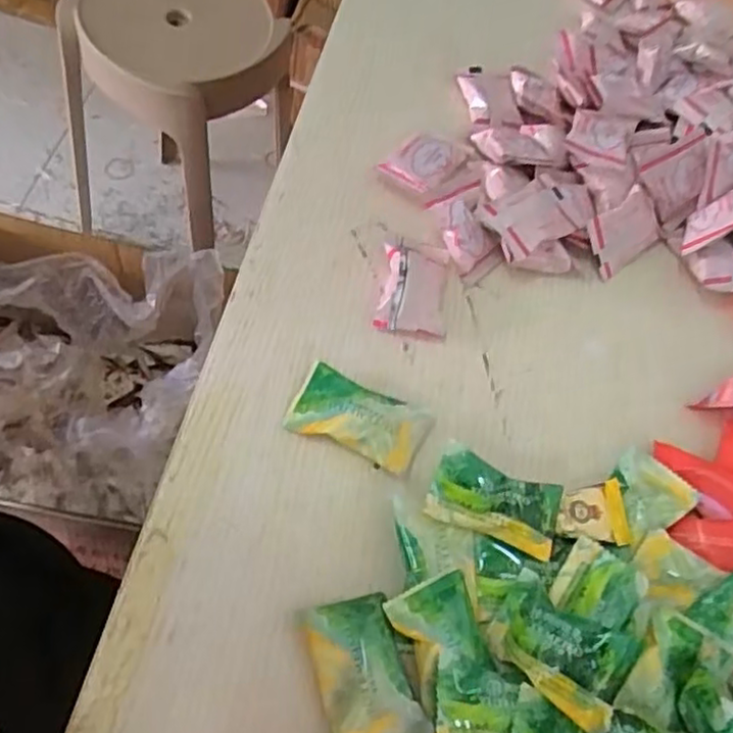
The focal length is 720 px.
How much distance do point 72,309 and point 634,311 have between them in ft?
1.54

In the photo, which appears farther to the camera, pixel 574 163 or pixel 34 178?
pixel 34 178

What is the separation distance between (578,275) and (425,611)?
0.24 meters

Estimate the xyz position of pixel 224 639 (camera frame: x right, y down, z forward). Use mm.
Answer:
(-62, 118, 312)

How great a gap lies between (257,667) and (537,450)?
0.18 meters

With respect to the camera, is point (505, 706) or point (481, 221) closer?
point (505, 706)

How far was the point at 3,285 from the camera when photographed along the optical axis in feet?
2.01

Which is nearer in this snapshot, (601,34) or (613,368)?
(613,368)

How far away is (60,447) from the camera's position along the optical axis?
0.76 meters

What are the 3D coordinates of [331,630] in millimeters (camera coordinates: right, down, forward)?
(-15, 113, 309)

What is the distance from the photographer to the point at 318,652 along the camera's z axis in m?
0.31

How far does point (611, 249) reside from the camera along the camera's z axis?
45.0 centimetres

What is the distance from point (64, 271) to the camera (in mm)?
609

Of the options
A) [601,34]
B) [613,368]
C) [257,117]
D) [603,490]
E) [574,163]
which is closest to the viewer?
[603,490]

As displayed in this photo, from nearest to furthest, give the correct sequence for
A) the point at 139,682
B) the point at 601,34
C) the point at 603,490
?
the point at 139,682
the point at 603,490
the point at 601,34

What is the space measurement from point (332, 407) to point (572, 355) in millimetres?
152

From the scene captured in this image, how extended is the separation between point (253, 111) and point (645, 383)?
1.32m

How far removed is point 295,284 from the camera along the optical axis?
413mm

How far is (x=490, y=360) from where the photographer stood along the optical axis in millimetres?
412

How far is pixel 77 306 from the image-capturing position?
2.087ft

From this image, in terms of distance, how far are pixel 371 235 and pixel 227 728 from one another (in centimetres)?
27.6

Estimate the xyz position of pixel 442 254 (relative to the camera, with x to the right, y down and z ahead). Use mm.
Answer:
(45, -67, 429)

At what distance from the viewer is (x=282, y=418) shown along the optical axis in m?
0.37
